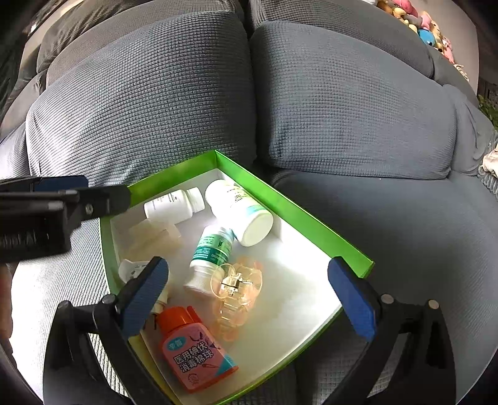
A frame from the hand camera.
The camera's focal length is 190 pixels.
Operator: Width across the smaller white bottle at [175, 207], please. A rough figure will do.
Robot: 4 cm
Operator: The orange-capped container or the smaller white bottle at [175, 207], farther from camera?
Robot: the smaller white bottle
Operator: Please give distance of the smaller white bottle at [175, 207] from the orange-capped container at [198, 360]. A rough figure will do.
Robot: 18 cm
